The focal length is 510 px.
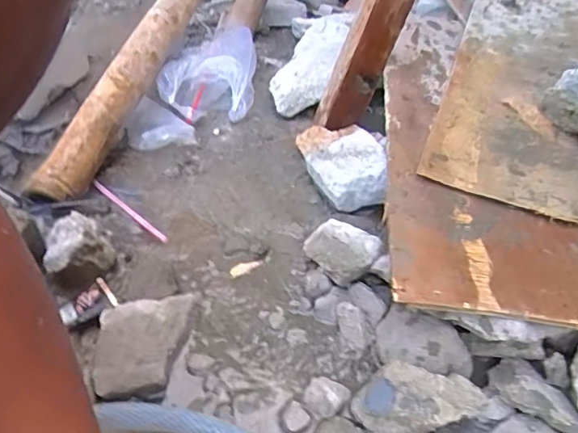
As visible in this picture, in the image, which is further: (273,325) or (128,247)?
(128,247)

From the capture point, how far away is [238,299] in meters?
0.581

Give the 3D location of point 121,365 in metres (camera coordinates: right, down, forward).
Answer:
(-0.157, 0.140, 0.488)

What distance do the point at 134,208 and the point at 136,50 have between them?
295 millimetres

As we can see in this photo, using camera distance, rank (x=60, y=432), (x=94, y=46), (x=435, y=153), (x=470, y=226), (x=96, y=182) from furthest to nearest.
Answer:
(x=94, y=46)
(x=96, y=182)
(x=435, y=153)
(x=470, y=226)
(x=60, y=432)

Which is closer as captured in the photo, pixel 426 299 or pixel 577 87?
pixel 426 299

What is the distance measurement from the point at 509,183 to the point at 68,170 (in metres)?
0.574

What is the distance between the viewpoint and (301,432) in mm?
464

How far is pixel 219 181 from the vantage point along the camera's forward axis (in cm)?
74.6

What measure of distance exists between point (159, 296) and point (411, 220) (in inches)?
11.10

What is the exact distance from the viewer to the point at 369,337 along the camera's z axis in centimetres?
53.9

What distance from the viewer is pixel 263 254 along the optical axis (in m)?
0.624

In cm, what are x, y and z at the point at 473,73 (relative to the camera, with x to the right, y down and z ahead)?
(29.0, -22.5, 79.4)

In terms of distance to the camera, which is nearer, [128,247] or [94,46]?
[128,247]

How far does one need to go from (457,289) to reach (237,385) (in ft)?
0.751

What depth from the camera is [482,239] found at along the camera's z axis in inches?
20.75

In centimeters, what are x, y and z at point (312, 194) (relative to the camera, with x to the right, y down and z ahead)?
(3.4, -3.2, 73.5)

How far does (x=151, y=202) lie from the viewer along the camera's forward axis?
726 mm

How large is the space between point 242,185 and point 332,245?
21.1cm

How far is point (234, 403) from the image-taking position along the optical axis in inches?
19.01

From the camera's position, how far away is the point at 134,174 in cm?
78.1

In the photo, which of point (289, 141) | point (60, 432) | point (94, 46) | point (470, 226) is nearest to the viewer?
point (60, 432)

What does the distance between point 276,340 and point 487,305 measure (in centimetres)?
21.4
